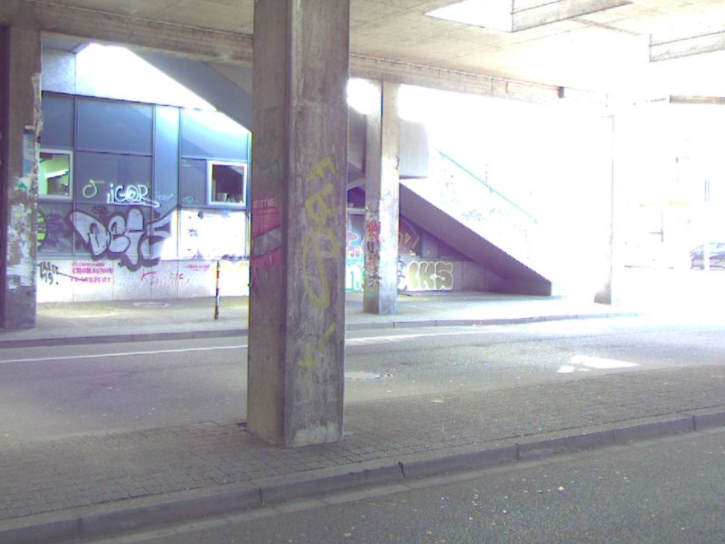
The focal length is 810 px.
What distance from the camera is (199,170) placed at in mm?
17418

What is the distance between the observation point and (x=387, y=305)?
16.2 meters

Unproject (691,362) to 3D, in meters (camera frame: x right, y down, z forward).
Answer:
(3.51, 0.93, 9.13)

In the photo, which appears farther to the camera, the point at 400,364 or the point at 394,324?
the point at 394,324

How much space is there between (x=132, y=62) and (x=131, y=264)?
13.4ft

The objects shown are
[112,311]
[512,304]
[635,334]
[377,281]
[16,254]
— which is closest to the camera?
[16,254]

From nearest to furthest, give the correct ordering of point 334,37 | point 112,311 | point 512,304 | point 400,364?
point 334,37 → point 400,364 → point 112,311 → point 512,304

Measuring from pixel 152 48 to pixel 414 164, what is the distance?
626cm

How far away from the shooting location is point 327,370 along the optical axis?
876 centimetres

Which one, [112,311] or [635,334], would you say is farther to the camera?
[112,311]

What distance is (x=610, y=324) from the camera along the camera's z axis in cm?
1464

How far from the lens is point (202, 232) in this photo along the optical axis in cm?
1771

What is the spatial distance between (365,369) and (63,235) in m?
9.40

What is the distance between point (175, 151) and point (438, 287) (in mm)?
7444

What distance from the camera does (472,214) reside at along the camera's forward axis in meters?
20.0

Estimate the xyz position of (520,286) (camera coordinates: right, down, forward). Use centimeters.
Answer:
(417, 36, 2220)

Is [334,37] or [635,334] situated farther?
[635,334]

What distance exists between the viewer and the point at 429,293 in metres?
19.1

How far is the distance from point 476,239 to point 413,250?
166 cm

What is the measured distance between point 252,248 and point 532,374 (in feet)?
12.3

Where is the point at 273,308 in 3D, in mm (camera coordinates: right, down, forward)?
(-592, 230, 5280)

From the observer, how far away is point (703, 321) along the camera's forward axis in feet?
50.8

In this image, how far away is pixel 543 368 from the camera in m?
9.12
